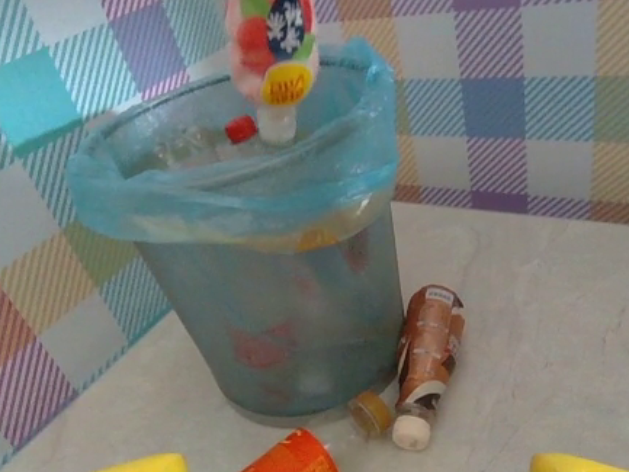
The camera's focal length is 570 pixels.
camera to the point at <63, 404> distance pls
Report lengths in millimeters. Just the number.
684
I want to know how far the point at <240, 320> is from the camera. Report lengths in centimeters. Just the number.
46.1
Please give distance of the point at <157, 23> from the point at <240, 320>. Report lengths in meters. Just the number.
0.461
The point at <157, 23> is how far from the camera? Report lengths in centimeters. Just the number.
74.7
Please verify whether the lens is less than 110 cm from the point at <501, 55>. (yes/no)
Yes
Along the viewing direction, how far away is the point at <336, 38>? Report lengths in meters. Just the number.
0.853
